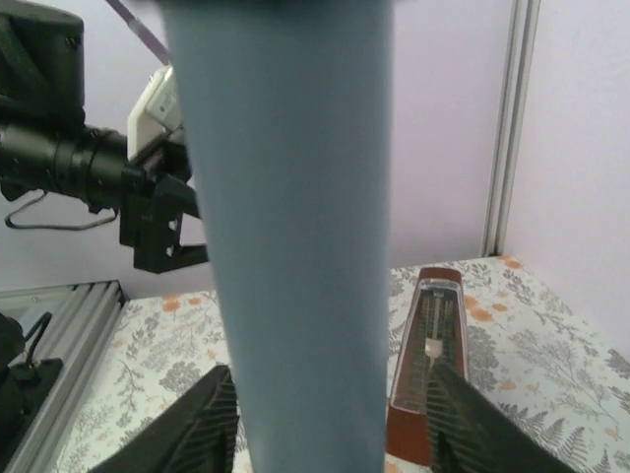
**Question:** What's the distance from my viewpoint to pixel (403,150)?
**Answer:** Around 73.5 cm.

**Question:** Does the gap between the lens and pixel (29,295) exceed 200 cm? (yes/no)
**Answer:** No.

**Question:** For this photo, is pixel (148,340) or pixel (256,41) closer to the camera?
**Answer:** Pixel (256,41).

